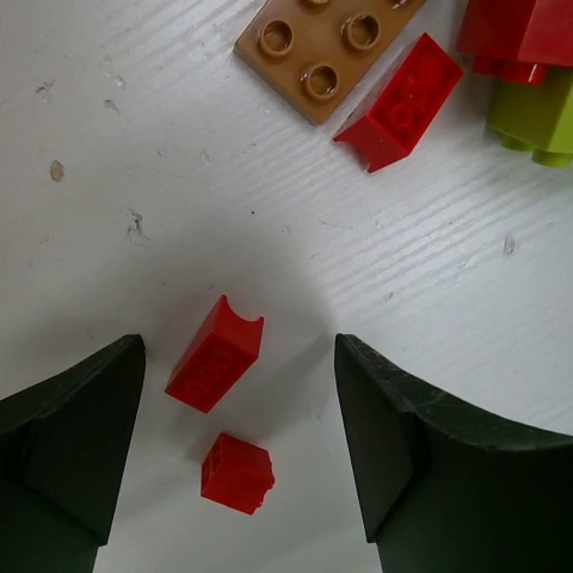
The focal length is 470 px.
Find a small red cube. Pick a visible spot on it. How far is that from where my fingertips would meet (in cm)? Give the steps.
Where the fingertips would meet: pixel (235, 344), depth ≈ 14.9 cm
Small red cube: pixel (235, 476), depth ≈ 15.2 cm
Forward = object depth - fingertip depth = 15.2 - 14.9 = 0.3 cm
Right of the fingertips ≈ 0.0 cm
Down from the fingertips ≈ 4.4 cm
Distance = √(forward² + right² + down²) = √(0.3² + 0.0² + 4.4²) = 4.4 cm
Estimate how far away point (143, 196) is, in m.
0.139
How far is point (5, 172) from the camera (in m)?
0.134
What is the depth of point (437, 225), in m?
0.149
